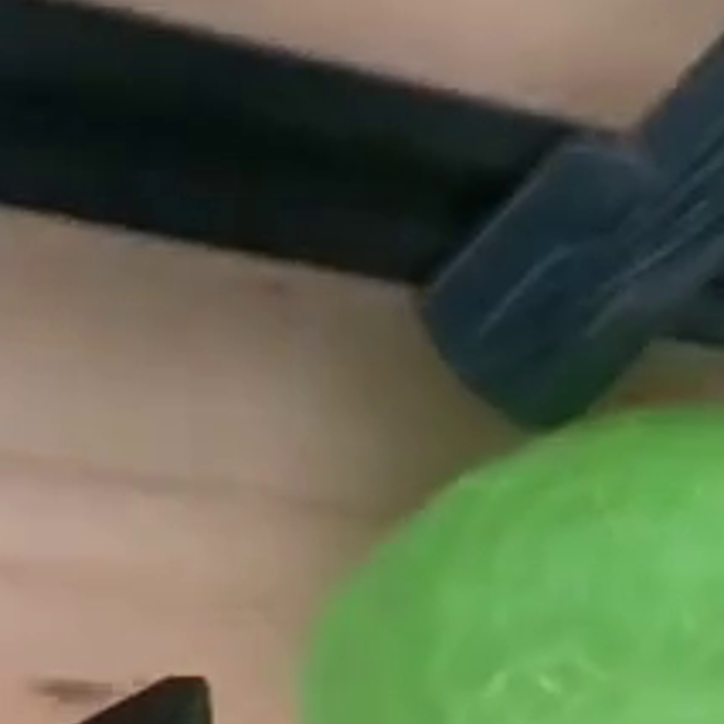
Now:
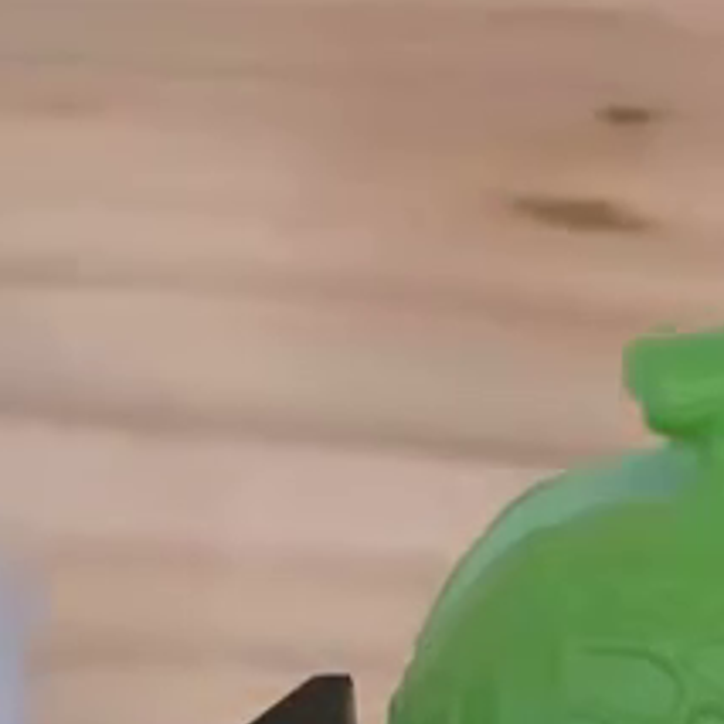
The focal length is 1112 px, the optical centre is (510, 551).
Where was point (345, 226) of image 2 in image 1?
out of view
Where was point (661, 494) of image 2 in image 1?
moved
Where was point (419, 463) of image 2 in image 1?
out of view
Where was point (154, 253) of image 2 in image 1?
out of view
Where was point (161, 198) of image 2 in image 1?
out of view
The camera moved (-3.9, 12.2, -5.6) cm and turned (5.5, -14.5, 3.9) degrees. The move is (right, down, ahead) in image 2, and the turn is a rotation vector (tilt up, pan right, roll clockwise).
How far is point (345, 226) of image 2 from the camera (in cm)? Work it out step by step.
In image 1: out of view, so can't triangulate
Estimated depth ≈ 22.5 cm
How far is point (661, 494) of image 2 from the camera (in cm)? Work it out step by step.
In image 1: it moved, so can't triangulate
Estimated depth ≈ 9.6 cm
